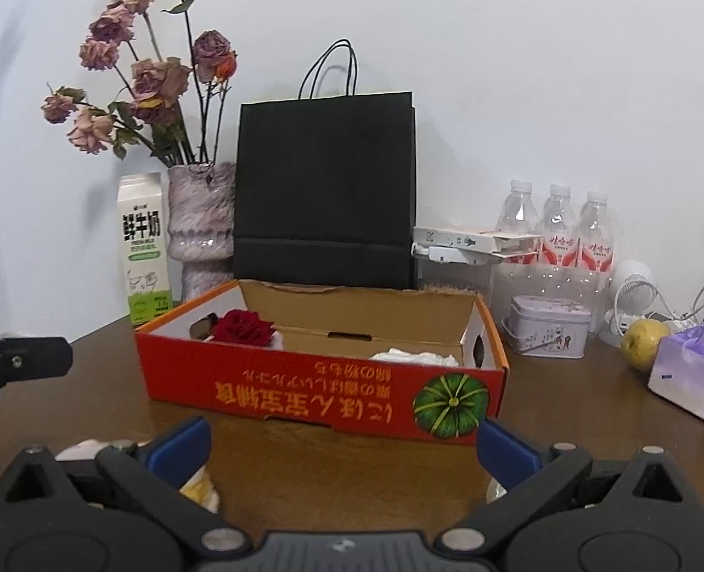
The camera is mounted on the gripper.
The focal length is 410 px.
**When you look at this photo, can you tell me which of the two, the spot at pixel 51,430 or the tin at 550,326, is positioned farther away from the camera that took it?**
The tin at 550,326

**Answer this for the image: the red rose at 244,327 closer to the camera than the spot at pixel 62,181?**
Yes

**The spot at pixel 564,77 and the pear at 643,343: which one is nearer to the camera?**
The pear at 643,343

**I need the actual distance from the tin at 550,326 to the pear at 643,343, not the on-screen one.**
Around 12.8 centimetres

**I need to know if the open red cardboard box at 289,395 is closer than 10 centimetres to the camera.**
No

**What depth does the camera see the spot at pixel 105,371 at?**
Around 40.6 centimetres

